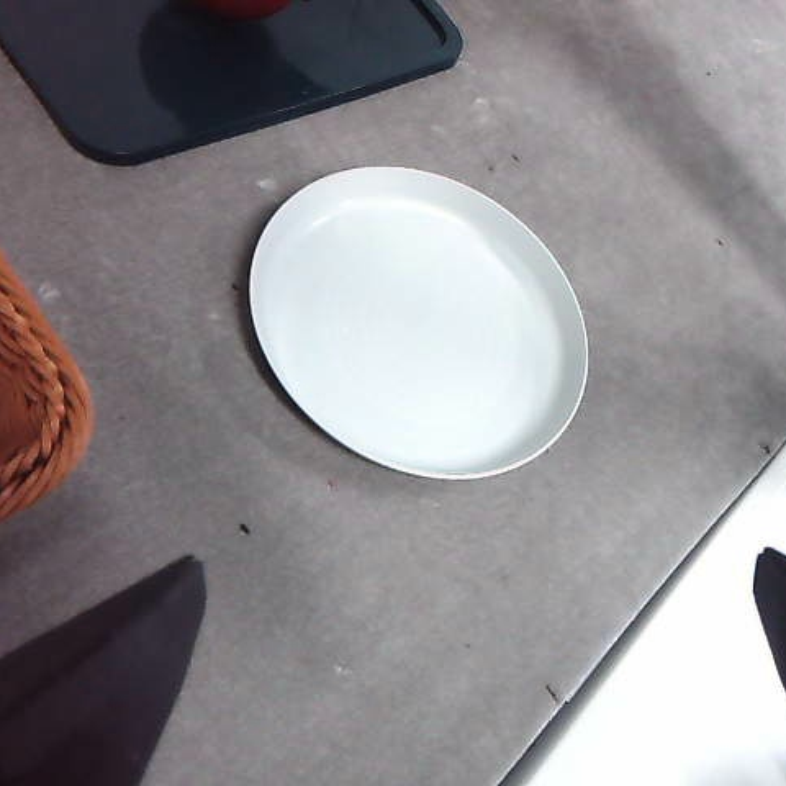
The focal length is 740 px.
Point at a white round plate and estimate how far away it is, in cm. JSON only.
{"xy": [416, 318], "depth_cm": 40.5}
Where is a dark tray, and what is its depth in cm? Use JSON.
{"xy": [144, 81], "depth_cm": 39.4}
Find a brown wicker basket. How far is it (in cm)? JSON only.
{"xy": [17, 388], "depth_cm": 26.3}
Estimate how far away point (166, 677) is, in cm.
11.0
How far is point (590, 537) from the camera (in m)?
0.40
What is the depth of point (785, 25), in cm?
73.8
